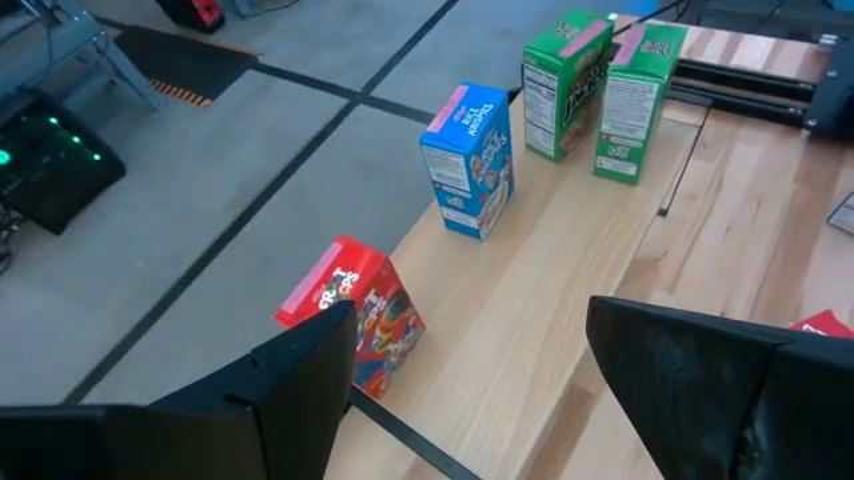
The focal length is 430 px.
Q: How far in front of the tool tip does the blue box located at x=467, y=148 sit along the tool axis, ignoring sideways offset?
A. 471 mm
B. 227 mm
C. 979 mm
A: B
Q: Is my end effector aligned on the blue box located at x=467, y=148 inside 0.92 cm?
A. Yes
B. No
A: B
